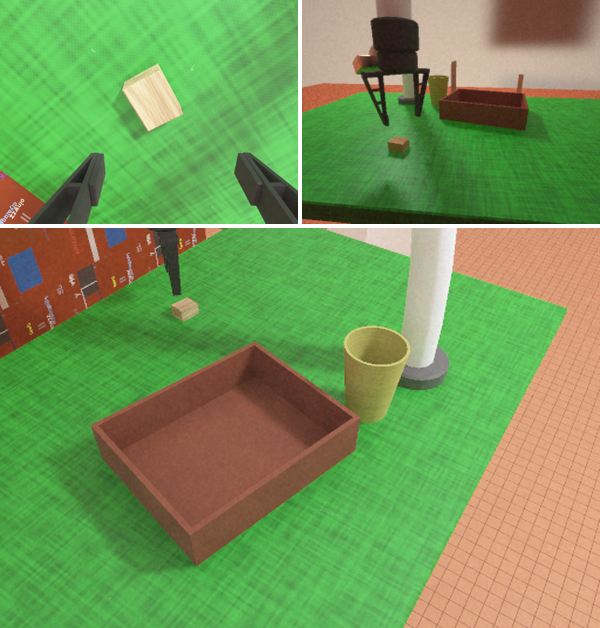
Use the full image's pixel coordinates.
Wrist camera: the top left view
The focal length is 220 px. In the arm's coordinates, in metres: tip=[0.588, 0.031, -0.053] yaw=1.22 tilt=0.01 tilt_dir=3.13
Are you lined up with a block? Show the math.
Block: pixel (152, 98)
Spot straight below the gripper: (164, 120)
Gap right in the image ≈ -0.007 m
Gap up in the image ≈ 0.014 m
Image right, in the arm's axes = (cos(yaw), sin(yaw)) = (cos(1.22), sin(1.22)) = (0.344, 0.939)
Image up, in the arm's axes = (-sin(yaw), cos(yaw)) = (-0.939, 0.344)
Move = gap right × image right + gap up × image up = -0.007 × (0.344, 0.939) + 0.014 × (-0.939, 0.344) = (-0.016, -0.002) m
New position = tip + move = (0.588, 0.031) + (-0.016, -0.002) = (0.572, 0.029) m
Distance to move = √((-0.016)² + (-0.002)²) = 0.016 m
Lined up (within 0.02 m)? 0.016 < 0.02, so yes
